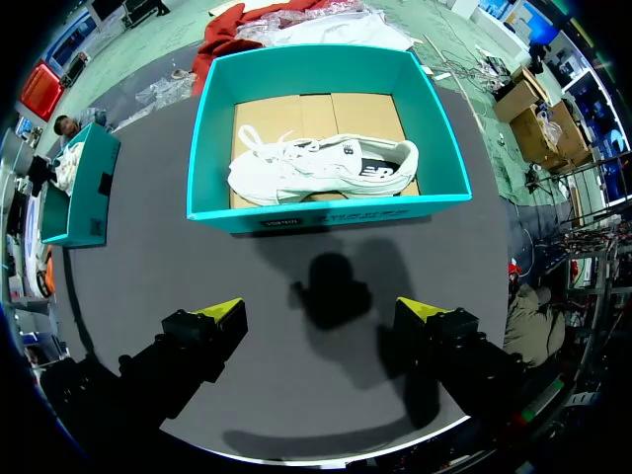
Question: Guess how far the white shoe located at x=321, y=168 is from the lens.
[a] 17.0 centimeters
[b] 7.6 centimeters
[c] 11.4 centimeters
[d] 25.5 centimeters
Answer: [d]

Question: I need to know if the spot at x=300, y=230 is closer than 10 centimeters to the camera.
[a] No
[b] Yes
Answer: [a]

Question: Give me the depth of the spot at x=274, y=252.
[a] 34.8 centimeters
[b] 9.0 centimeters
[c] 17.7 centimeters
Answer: [a]

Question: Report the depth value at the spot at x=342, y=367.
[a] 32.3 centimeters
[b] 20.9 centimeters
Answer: [a]

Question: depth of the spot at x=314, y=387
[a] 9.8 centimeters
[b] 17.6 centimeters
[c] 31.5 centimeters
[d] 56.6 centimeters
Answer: [c]

